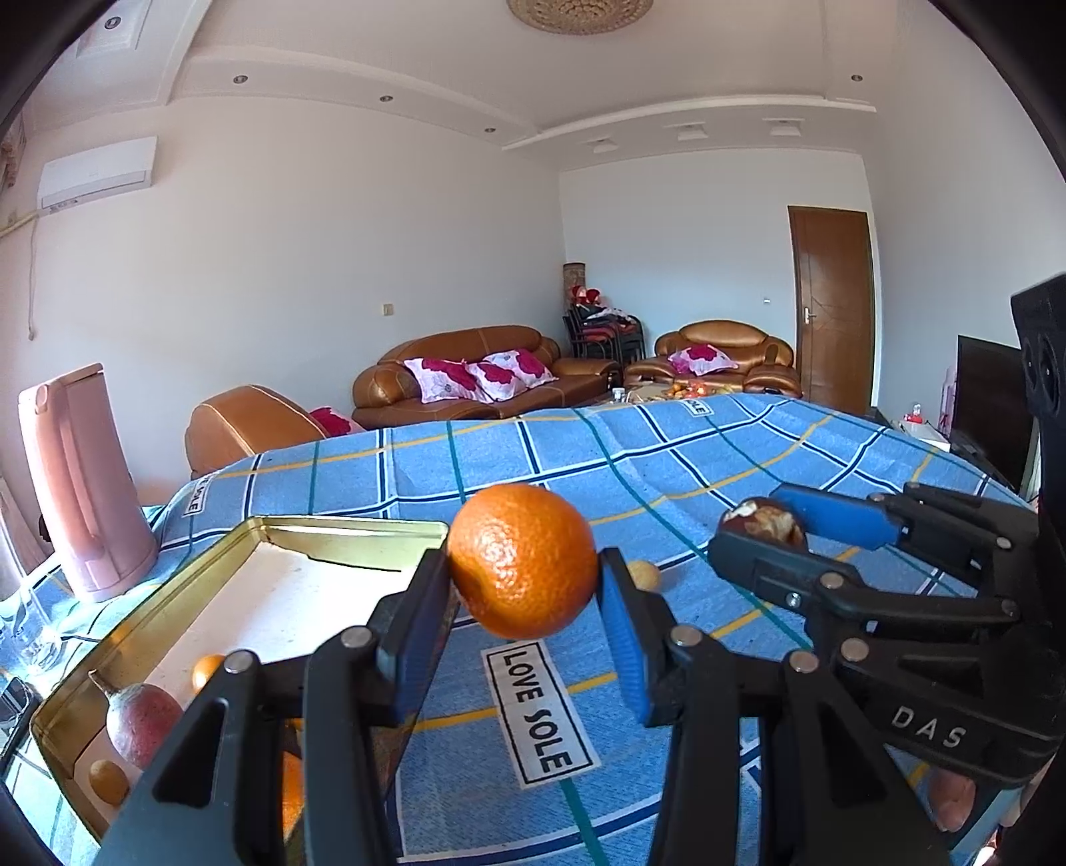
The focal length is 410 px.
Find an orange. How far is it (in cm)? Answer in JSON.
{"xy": [520, 545], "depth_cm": 10.3}
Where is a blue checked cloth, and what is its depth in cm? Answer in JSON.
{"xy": [653, 476], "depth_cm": 40.1}
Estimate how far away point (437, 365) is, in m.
2.525
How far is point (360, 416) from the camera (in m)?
2.469
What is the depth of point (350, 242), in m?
2.377
